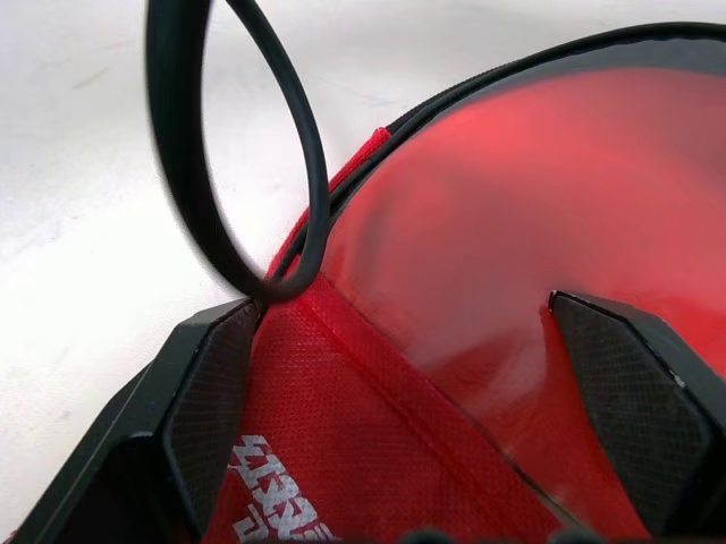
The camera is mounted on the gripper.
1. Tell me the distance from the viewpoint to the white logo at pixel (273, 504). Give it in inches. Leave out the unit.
3.3
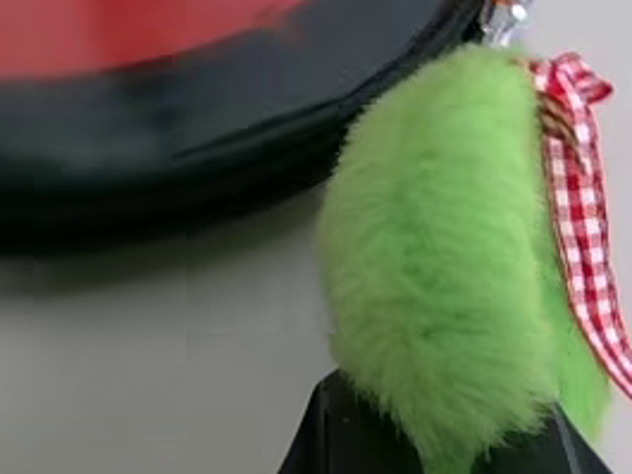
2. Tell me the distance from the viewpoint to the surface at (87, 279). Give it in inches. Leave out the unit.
5.0
